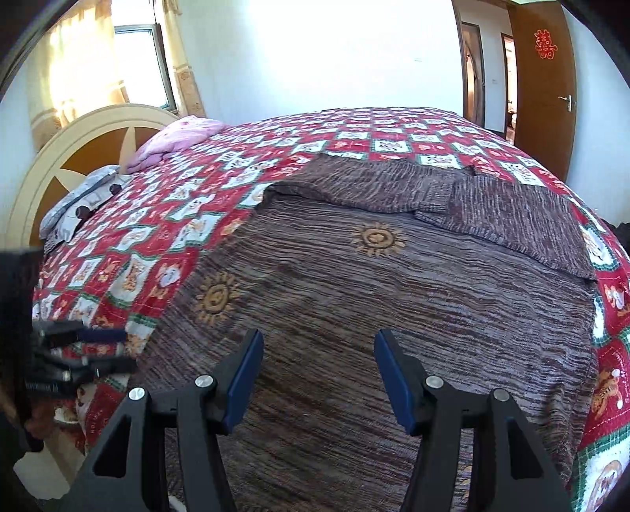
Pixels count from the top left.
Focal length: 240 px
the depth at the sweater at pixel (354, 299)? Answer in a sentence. From the viewpoint of this photo, the sweater at pixel (354, 299) is 7.2in away.
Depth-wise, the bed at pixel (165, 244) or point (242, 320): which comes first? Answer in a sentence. Between the bed at pixel (165, 244) and point (242, 320), the one closer to the camera is point (242, 320).
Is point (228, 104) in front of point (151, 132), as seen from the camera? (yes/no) no
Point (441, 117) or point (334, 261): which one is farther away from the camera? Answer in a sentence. Comparing point (441, 117) with point (334, 261), the object at greater depth is point (441, 117).
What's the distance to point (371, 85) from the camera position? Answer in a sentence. From the viewpoint of this photo, point (371, 85) is 66.9in away.
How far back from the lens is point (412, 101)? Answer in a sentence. The camera is separated from point (412, 101) by 67.3in.
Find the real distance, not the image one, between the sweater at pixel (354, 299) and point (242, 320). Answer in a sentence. The segment joining the sweater at pixel (354, 299) and point (242, 320) has a length of 3.6in.
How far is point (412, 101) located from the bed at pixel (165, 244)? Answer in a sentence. The vector from point (412, 101) to the bed at pixel (165, 244) has a length of 93.2in.
